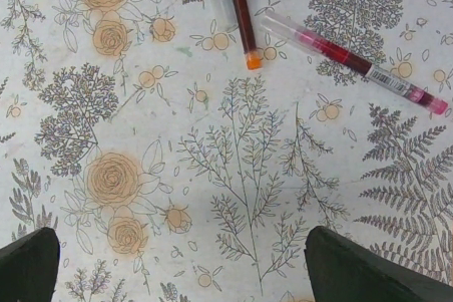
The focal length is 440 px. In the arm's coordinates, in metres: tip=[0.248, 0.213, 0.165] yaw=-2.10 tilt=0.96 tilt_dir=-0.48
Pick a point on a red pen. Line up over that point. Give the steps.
Red pen: at (281, 27)
Spot straight below the gripper: (200, 228)
Offset right in the picture ≈ 0.058 m
Offset up in the picture ≈ 0.142 m
Picture right, in the arm's axes = (cos(yaw), sin(yaw)) = (cos(-2.10), sin(-2.10)) = (-0.505, -0.863)
Picture up, in the arm's axes = (-sin(yaw), cos(yaw)) = (0.863, -0.505)
Move = offset right × picture right + offset up × picture up = 0.058 × (-0.505, -0.863) + 0.142 × (0.863, -0.505) = (0.093, -0.122) m
New position = tip + move = (0.248, 0.213) + (0.093, -0.122) = (0.341, 0.091) m
Length of the move = √(0.093² + (-0.122)²) = 0.153 m
Lined up before moving (within 0.02 m)? 0.153 ≥ 0.02, so no
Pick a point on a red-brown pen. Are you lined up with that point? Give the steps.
Red-brown pen: at (240, 5)
Spot straight below the gripper: (200, 228)
Offset right in the picture ≈ 0.029 m
Offset up in the picture ≈ 0.158 m
Picture right, in the arm's axes = (cos(yaw), sin(yaw)) = (cos(-2.10), sin(-2.10)) = (-0.505, -0.863)
Picture up, in the arm's axes = (-sin(yaw), cos(yaw)) = (0.863, -0.505)
Move = offset right × picture right + offset up × picture up = 0.029 × (-0.505, -0.863) + 0.158 × (0.863, -0.505) = (0.122, -0.105) m
New position = tip + move = (0.248, 0.213) + (0.122, -0.105) = (0.370, 0.108) m
Length of the move = √(0.122² + (-0.105)²) = 0.161 m
Lined up (within 0.02 m)? 0.161 ≥ 0.02, so no
